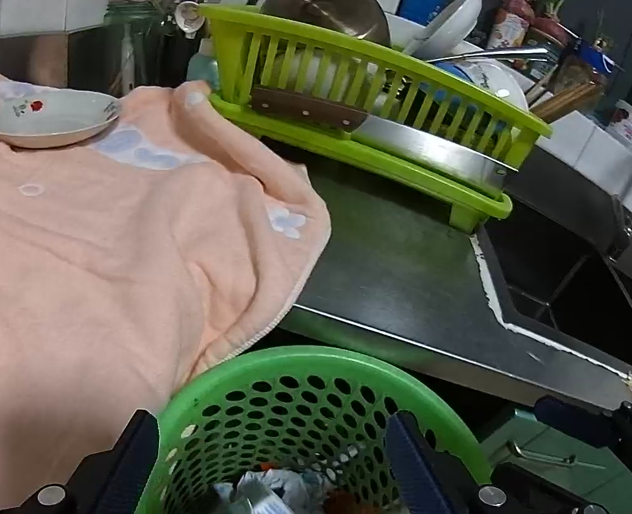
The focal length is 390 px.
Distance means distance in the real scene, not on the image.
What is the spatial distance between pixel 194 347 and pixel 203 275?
0.055m

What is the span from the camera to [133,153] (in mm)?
401

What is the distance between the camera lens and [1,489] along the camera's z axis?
118 millimetres

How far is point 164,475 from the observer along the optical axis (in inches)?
8.44

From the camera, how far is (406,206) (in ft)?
1.609

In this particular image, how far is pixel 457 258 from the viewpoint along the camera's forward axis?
43.1 cm

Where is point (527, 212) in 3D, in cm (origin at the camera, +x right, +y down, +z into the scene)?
(43.7, -10.6, 72.4)

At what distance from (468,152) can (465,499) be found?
391 millimetres

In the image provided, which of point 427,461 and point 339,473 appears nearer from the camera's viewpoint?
point 427,461

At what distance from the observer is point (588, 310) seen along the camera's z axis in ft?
2.205

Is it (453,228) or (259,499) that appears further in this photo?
(453,228)

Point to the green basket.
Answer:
[453, 445]

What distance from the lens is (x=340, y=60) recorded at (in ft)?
1.247

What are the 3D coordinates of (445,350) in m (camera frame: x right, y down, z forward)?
(0.109, 0.074, 0.307)

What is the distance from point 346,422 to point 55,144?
1.415 ft

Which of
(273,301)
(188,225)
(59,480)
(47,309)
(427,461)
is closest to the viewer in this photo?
(427,461)

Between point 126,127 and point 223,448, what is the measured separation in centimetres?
39.5

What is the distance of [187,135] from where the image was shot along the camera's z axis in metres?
0.447
